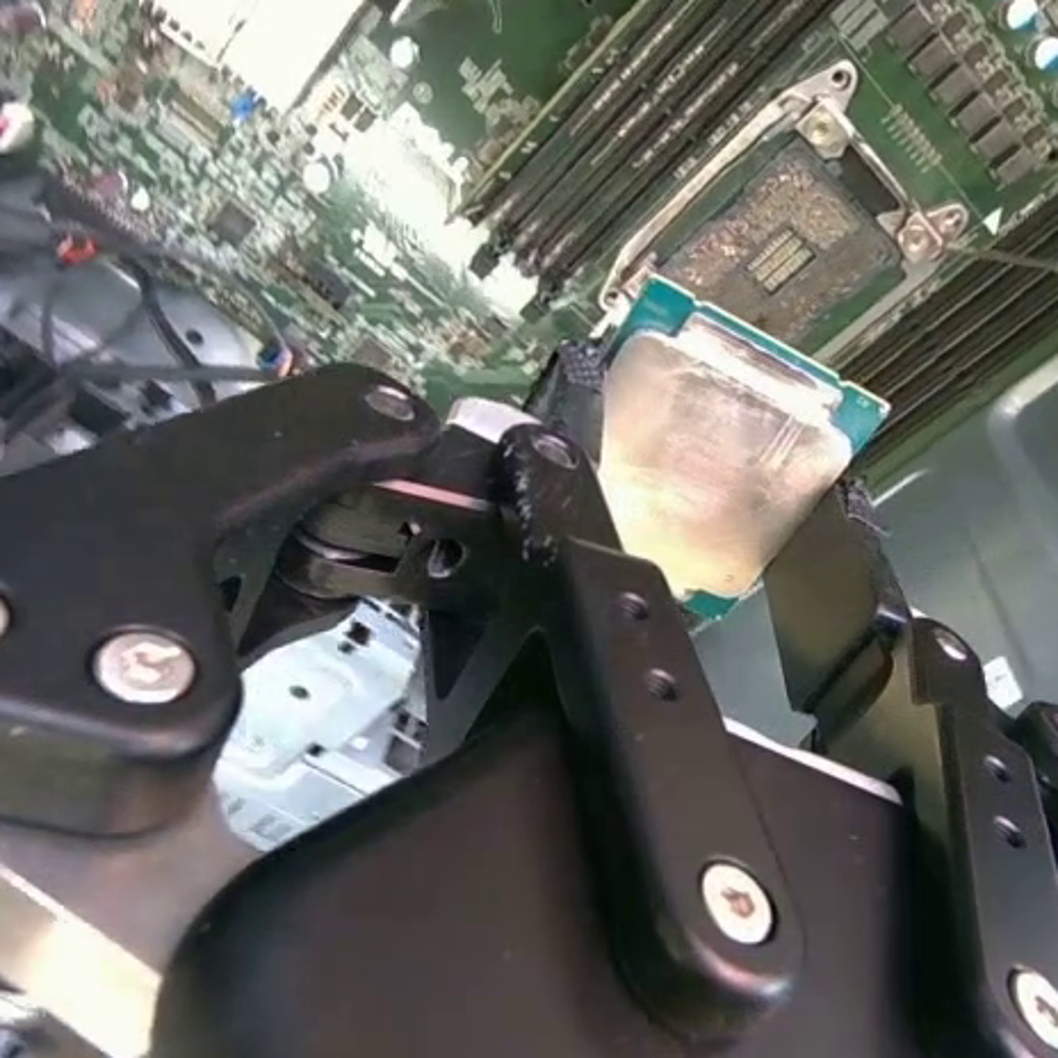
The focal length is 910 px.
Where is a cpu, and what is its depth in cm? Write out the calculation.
Pixel: (721, 443)
Edges: (600, 388), (803, 519)
Size in pixels = sqrt((803 - 600)**2 + (519 - 388)**2) = 242 px
True size ~ 4.1 cm
Depth = focal length * true size / size in pixels = 910 * 4.1 / 242 = 15.4 cm
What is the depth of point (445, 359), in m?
0.310
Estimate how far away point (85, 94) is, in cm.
26.2
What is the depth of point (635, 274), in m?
0.287
